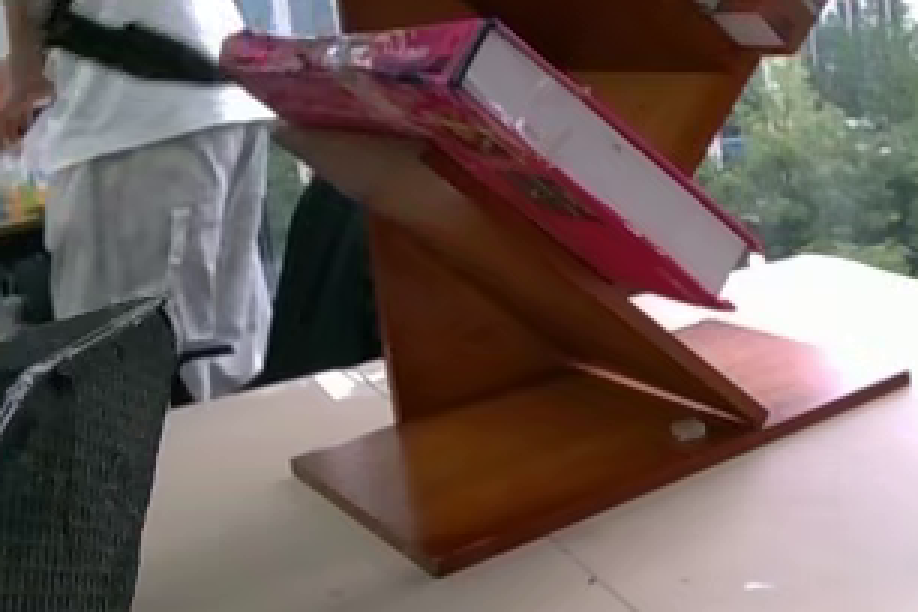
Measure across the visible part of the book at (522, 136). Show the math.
Physical size ≈ 17.8 cm
Opposite edges: (328, 39), (752, 251)
Size in pixels = √((752 - 328)² + (251 - 39)²) = 474 px
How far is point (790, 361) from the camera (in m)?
0.611
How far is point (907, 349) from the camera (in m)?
0.612
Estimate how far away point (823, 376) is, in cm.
58.0
